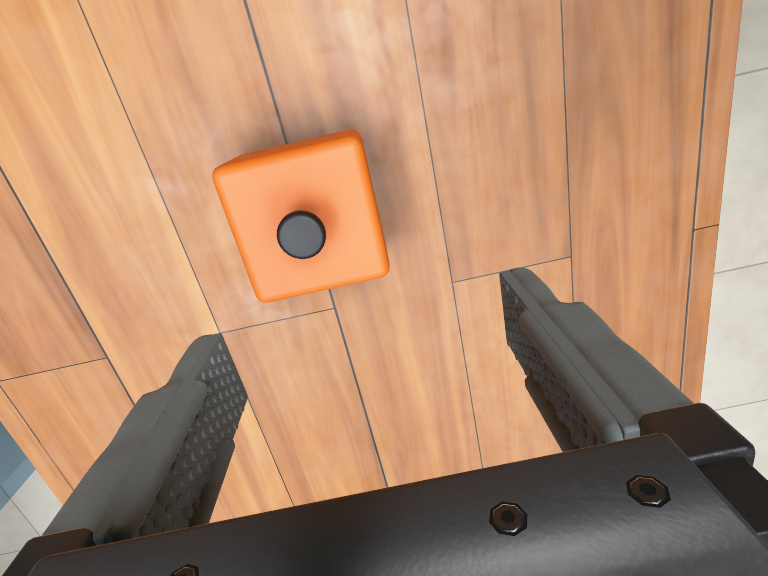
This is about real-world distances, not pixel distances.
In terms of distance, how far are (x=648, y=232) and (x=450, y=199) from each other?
9.16 inches

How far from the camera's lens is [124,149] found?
0.432 m

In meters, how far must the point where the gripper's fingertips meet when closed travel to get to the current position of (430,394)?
0.443

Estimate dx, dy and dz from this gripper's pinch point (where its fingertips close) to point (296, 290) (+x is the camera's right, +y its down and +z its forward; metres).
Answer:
(-0.075, -0.015, 0.253)

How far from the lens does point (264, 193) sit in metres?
0.368

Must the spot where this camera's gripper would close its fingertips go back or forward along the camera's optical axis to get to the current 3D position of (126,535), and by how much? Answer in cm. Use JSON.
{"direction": "back", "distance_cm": 7.0}

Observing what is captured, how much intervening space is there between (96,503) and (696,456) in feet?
0.353

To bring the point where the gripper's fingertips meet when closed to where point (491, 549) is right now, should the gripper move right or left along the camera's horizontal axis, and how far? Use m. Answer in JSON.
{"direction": "right", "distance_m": 0.019}

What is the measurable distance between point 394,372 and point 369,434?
0.343 ft

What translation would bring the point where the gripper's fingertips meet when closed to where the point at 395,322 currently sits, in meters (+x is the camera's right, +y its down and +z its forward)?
(0.019, 0.024, 0.374)

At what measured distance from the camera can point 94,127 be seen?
423mm

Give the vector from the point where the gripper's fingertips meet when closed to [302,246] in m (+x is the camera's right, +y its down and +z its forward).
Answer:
(-0.061, -0.051, 0.207)

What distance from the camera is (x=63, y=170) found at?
43.7cm

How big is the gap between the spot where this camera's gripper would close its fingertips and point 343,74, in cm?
34.4

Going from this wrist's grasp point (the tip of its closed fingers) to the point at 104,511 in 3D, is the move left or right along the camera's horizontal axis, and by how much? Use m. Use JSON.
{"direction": "left", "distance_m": 0.049}

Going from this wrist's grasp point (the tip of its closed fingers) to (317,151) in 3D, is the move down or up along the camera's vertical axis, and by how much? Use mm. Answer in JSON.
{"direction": "up", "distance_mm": 128}

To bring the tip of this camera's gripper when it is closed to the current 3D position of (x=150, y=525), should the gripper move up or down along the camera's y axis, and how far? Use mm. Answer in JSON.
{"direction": "down", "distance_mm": 33}

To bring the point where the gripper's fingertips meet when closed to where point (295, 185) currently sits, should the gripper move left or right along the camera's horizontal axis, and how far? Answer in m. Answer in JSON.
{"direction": "left", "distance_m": 0.068}

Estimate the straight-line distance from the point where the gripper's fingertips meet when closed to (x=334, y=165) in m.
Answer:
0.243

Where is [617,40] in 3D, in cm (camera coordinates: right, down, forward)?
(22.2, -23.5, 41.7)
